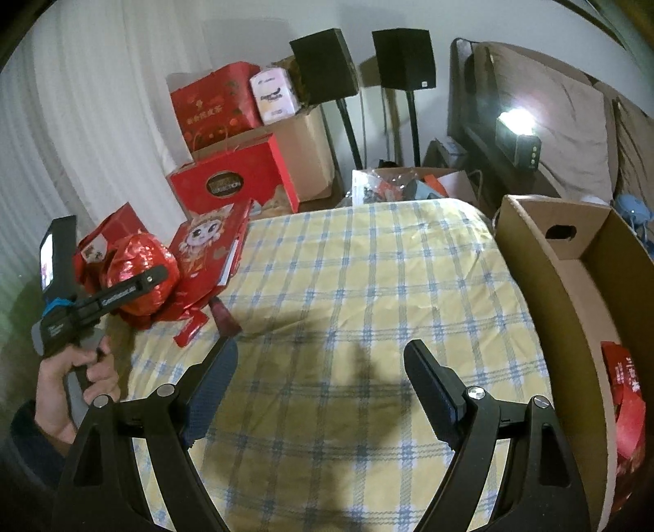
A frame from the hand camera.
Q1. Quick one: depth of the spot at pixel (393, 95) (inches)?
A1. I'd say 31.0 in.

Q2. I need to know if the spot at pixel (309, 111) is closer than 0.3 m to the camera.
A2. nope

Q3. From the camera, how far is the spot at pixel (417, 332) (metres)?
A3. The depth is 0.188 m.

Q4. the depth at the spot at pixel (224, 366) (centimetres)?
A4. Depth: 9.6 cm.

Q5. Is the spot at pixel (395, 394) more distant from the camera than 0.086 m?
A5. yep

